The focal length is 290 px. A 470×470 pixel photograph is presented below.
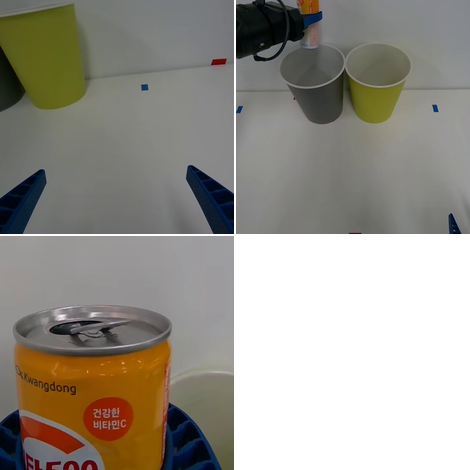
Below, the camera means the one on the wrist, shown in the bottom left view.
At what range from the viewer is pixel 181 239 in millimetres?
235

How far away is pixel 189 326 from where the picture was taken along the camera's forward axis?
0.318 m

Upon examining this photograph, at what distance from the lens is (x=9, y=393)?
0.202 meters

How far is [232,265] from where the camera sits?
31.3cm

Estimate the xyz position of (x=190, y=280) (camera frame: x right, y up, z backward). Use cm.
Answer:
(7.0, 6.9, -27.4)

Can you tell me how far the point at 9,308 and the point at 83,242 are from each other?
0.200ft

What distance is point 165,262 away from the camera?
9.37 inches

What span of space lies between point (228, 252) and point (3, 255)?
23.4cm

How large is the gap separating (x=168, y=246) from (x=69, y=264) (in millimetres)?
93

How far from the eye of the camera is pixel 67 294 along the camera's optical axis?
7.42 inches

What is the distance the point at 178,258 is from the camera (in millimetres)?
245

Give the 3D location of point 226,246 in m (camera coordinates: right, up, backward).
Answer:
(0.110, 0.106, -0.286)

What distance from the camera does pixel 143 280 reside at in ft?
0.758

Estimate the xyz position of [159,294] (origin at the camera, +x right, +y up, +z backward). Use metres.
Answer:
(0.038, 0.052, -0.255)

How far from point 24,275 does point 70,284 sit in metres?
0.034

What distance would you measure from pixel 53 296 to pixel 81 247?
36mm

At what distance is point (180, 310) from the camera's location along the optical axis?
29.0 centimetres

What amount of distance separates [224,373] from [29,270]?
0.965 ft
